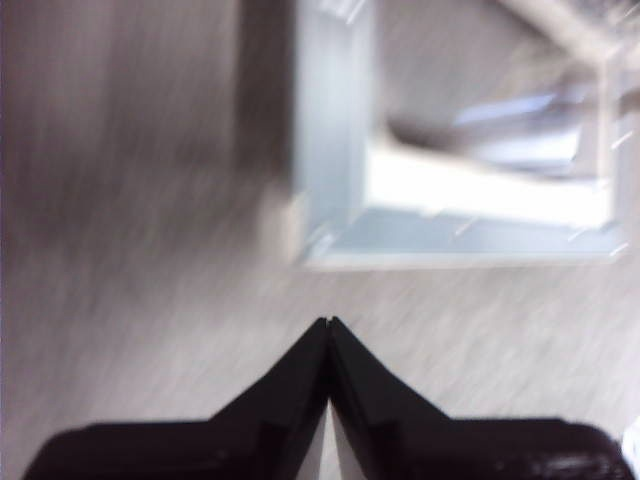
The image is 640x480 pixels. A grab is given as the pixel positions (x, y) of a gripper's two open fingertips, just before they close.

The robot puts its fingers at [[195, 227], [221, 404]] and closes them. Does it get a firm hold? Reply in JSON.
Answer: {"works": false, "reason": "misses"}

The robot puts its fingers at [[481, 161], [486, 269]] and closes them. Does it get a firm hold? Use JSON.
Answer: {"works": true}

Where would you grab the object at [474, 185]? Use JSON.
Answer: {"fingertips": [[470, 273], [481, 159]]}

